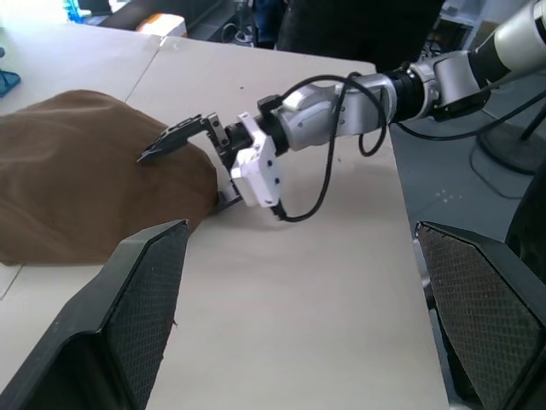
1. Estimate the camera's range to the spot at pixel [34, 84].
505 mm.
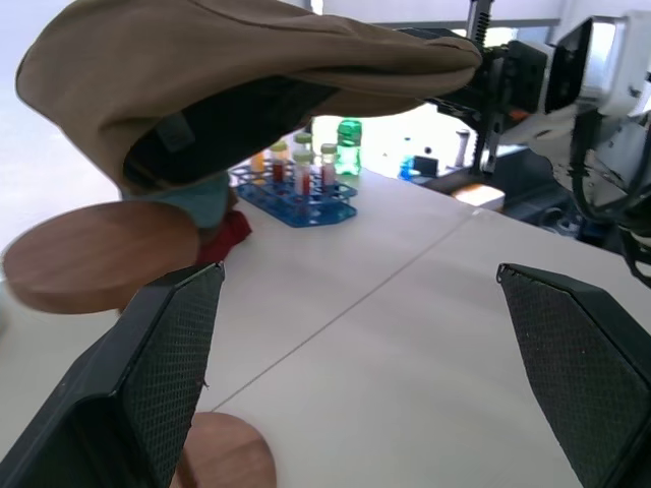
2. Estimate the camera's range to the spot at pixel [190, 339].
81 mm.
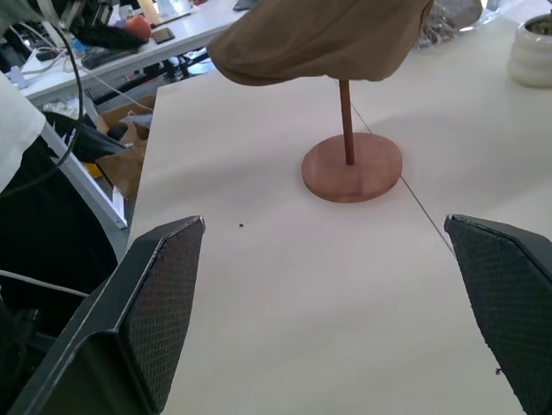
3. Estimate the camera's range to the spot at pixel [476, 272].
89 mm.
